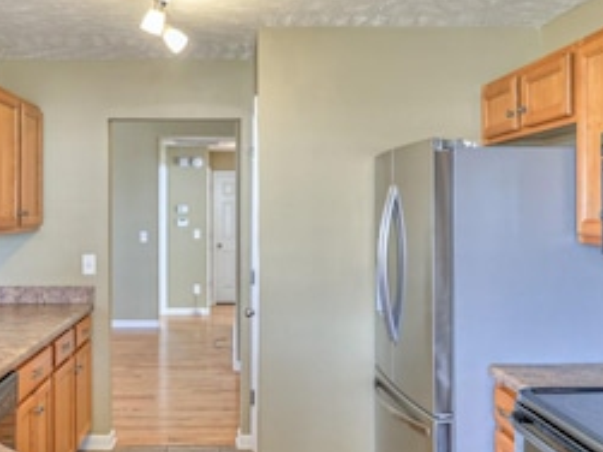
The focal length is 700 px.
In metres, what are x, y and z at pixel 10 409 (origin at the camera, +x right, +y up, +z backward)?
(-1.15, -0.72, -2.64)

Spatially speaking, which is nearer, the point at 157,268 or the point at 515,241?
the point at 515,241

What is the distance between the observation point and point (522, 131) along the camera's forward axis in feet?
10.1

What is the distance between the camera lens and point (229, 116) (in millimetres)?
4117

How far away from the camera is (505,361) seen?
2.71 meters

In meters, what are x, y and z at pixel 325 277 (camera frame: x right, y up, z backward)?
(0.10, -0.26, -3.49)

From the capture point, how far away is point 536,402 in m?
2.24

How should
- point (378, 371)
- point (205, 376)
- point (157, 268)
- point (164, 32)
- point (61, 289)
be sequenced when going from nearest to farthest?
point (164, 32), point (378, 371), point (61, 289), point (205, 376), point (157, 268)

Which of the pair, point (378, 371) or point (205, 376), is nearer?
point (378, 371)

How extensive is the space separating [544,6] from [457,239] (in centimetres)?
126

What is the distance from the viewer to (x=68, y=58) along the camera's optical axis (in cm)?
394

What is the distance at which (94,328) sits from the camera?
13.3 ft

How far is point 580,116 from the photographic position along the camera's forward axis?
260 cm

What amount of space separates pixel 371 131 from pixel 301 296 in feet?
2.94

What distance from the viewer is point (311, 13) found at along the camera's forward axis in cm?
317

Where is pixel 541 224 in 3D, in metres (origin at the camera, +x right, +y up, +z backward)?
(0.89, 0.01, -2.71)

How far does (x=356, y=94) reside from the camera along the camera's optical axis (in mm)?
3496

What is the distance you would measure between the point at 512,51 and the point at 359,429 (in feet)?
6.64

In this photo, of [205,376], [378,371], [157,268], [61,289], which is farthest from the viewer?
[157,268]

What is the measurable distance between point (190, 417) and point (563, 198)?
3040 mm

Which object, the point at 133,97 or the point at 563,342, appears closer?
the point at 563,342

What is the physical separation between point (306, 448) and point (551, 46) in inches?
90.3

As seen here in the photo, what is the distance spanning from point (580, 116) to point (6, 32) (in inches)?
105
